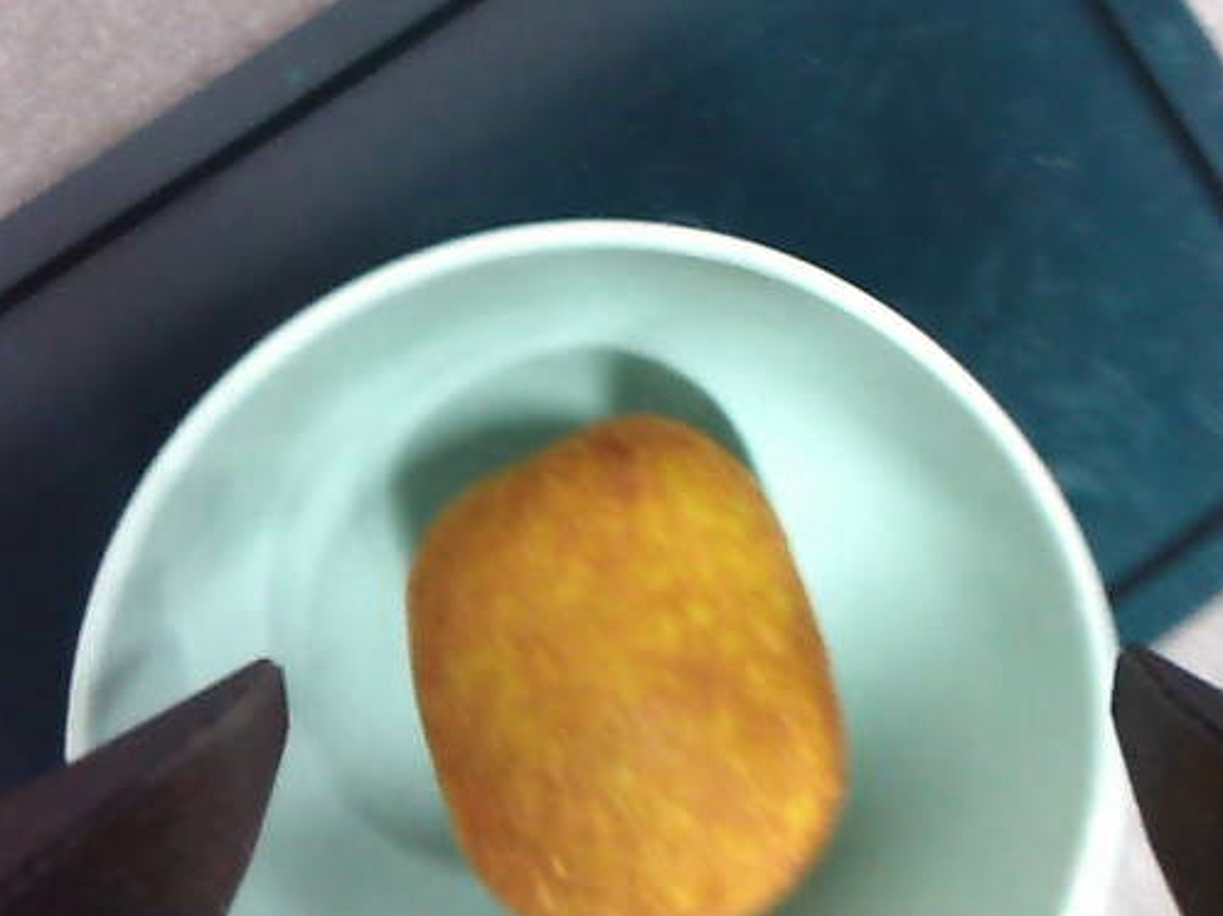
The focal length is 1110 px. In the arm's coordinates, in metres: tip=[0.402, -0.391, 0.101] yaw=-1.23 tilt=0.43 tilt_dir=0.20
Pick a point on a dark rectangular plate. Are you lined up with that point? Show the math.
Dark rectangular plate: pixel (896, 55)
Going straight down, the gripper lands at: (702, 655)
Error right in the image ~ 0.037 m
Error up in the image ~ 0.096 m
Image right, in the arm's axes = (cos(yaw), sin(yaw)) = (cos(-1.23), sin(-1.23)) = (0.334, -0.942)
Image up, in the arm's axes = (-sin(yaw), cos(yaw)) = (0.942, 0.334)
Move = error right * image right + error up * image up = 0.037 * (0.334, -0.942) + 0.096 * (0.942, 0.334) = (0.103, -0.003) m
Target = tip + move = (0.402, -0.391) + (0.103, -0.003) = (0.505, -0.394) m
Length of the move = sqrt(0.103**2 + (-0.003)**2) = 0.103 m
Lined up (within 0.02 m)? 0.103 >= 0.02, so no
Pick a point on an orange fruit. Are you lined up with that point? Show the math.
Orange fruit: pixel (628, 707)
Going straight down, the gripper lands at: (702, 655)
Error right in the image ~ -0.010 m
Error up in the image ~ -0.006 m
Image right, in the arm's axes = (cos(yaw), sin(yaw)) = (cos(-1.23), sin(-1.23)) = (0.334, -0.942)
Image up, in the arm's axes = (-sin(yaw), cos(yaw)) = (0.942, 0.334)
Move = error right * image right + error up * image up = -0.010 * (0.334, -0.942) + (-0.006) * (0.942, 0.334) = (-0.009, 0.007) m
Target = tip + move = (0.402, -0.391) + (-0.009, 0.007) = (0.393, -0.384) m
Length of the move = sqrt((-0.009)**2 + 0.007**2) = 0.011 m
Lined up (within 0.02 m)? 0.011 < 0.02, so yes
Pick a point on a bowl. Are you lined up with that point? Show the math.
Bowl: pixel (269, 530)
Going straight down, the gripper lands at: (702, 655)
Error right in the image ~ -0.062 m
Error up in the image ~ 0.016 m
Image right, in the arm's axes = (cos(yaw), sin(yaw)) = (cos(-1.23), sin(-1.23)) = (0.334, -0.942)
Image up, in the arm's axes = (-sin(yaw), cos(yaw)) = (0.942, 0.334)
Move = error right * image right + error up * image up = -0.062 * (0.334, -0.942) + 0.016 * (0.942, 0.334) = (-0.006, 0.064) m
Target = tip + move = (0.402, -0.391) + (-0.006, 0.064) = (0.396, -0.327) m
Length of the move = sqrt((-0.006)**2 + 0.064**2) = 0.064 m
Lined up (within 0.02 m)? 0.064 >= 0.02, so no
